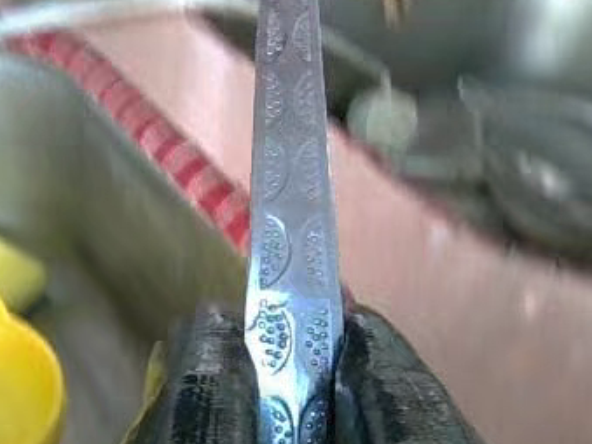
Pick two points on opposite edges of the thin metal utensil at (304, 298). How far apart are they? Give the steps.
True size ≈ 1.2 cm
Endpoints: (247, 298), (341, 298)
Size in pixels = 341 - 247 = 94 px
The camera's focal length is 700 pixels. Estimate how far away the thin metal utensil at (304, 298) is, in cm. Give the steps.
Depth = focal length · true size / size in pixels = 700 · 1.2 / 94 = 8.9 cm
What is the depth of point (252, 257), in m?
0.097
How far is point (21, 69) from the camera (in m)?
0.373
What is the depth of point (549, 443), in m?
0.212
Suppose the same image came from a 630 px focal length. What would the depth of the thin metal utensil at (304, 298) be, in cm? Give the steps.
Depth = focal length · true size / size in pixels = 630 · 1.2 / 94 = 8.0 cm
